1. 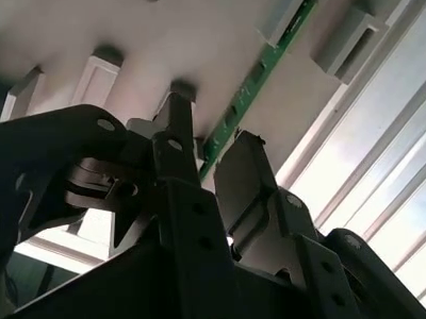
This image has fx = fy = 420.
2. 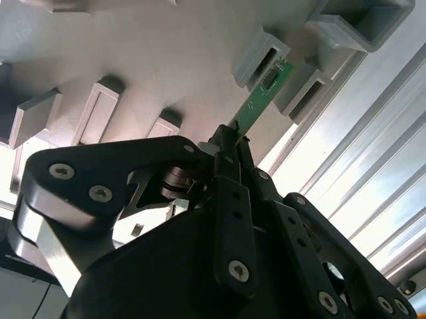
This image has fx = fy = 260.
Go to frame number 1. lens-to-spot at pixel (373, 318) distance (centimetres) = 10.6
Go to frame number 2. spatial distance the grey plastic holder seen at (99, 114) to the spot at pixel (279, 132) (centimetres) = 13.5
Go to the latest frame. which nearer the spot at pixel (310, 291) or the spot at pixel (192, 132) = spot at pixel (310, 291)
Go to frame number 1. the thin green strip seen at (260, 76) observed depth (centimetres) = 23.4
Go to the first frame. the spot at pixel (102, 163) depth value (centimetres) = 10.5
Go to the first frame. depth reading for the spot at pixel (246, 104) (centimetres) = 24.1
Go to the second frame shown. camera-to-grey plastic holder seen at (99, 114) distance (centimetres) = 18.7
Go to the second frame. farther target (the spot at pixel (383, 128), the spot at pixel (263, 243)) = spot at pixel (383, 128)
